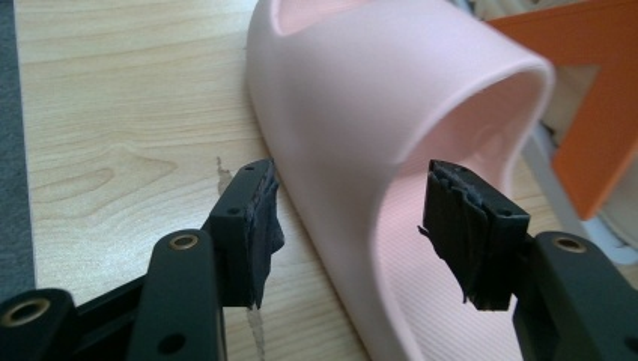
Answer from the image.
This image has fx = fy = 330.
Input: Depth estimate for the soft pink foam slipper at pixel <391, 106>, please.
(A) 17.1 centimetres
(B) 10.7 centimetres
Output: (B) 10.7 centimetres
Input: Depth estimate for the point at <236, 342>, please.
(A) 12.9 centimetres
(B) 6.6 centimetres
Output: (A) 12.9 centimetres
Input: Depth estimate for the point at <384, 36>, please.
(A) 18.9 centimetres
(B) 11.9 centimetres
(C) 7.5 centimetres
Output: (B) 11.9 centimetres
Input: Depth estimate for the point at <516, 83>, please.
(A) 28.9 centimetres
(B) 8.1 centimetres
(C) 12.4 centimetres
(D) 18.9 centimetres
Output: (C) 12.4 centimetres
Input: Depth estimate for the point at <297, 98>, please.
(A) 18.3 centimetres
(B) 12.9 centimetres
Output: (B) 12.9 centimetres
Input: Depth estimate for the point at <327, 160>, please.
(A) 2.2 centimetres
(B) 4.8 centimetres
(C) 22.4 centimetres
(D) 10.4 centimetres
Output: (D) 10.4 centimetres
